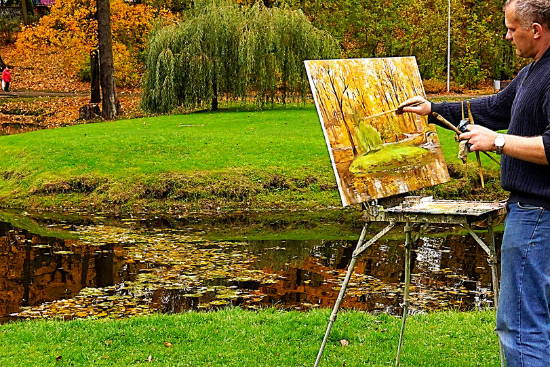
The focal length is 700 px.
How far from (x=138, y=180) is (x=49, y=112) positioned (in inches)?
672

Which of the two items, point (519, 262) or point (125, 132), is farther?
point (125, 132)

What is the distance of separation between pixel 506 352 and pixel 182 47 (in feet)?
55.6

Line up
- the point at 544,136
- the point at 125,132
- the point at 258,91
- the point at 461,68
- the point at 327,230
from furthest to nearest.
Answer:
the point at 461,68 → the point at 258,91 → the point at 125,132 → the point at 327,230 → the point at 544,136

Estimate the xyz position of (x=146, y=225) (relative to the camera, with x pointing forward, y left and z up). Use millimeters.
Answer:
(11857, 2173, -710)

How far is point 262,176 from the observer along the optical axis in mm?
13743

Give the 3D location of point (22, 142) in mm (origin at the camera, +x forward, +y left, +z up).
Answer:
(16810, 6008, 983)

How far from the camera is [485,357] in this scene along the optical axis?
514cm

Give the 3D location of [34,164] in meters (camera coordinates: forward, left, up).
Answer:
(14.80, 5.05, 0.40)

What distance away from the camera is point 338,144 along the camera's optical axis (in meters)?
4.55

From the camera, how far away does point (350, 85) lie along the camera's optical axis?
4781 millimetres

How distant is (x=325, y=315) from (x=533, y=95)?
127 inches

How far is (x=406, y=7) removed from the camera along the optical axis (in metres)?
32.3

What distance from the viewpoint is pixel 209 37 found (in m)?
19.3

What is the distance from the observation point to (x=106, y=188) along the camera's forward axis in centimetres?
1349

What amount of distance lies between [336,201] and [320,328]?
7.62 metres

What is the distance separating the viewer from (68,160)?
14745 millimetres

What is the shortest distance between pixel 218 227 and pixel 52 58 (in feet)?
98.2

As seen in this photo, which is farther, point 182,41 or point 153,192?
point 182,41

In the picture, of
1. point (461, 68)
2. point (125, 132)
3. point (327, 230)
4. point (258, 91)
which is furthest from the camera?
point (461, 68)

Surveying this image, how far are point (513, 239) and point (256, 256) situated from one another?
21.9 feet

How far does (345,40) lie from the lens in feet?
108
